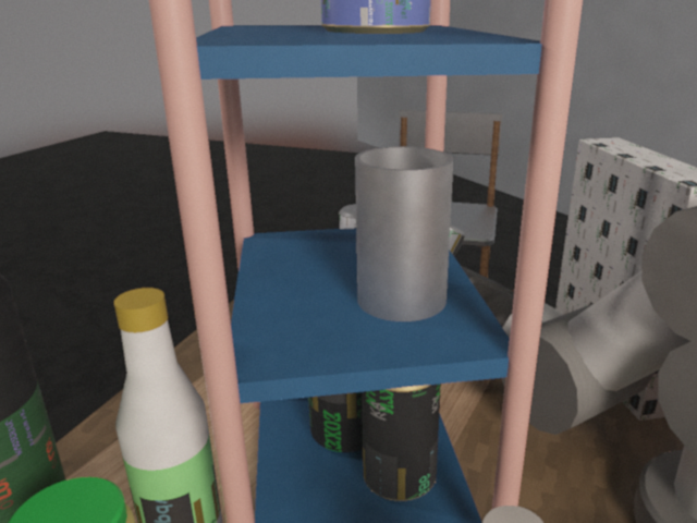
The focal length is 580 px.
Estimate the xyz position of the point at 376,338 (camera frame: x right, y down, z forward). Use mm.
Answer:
(19, 51, 391)

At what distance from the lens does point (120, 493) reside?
368 mm

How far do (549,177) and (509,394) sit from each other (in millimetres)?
146

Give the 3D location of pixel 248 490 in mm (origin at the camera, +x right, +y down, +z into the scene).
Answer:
(-63, 147, 379)

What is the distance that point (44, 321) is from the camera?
8.502ft

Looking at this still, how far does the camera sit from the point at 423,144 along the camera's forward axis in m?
2.44

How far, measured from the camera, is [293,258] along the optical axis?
0.52 m

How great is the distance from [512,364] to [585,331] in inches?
6.72

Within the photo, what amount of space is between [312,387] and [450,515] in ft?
0.71

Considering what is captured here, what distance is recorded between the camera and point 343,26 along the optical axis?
37.4 cm

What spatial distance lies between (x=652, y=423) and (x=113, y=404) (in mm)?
584

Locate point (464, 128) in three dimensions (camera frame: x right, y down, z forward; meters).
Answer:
(0.475, -0.546, 2.363)

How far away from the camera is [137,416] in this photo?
15.69 inches

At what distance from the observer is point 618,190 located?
24.03 inches

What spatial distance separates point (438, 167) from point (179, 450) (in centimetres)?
25.9

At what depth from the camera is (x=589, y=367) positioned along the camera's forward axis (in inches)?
19.59

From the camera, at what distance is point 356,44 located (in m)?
0.29
